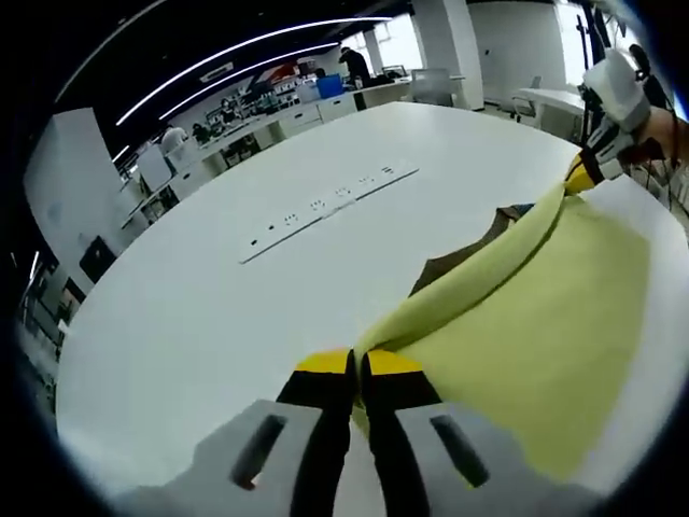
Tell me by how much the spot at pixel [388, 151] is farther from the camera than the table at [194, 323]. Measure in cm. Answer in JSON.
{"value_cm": 18.9}
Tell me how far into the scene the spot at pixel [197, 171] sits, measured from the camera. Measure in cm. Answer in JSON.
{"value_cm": 154.7}
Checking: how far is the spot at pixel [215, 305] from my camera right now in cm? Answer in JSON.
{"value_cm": 23.4}
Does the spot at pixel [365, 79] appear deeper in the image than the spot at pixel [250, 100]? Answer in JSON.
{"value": false}
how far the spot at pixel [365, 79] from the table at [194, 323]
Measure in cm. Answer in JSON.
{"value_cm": 272.6}
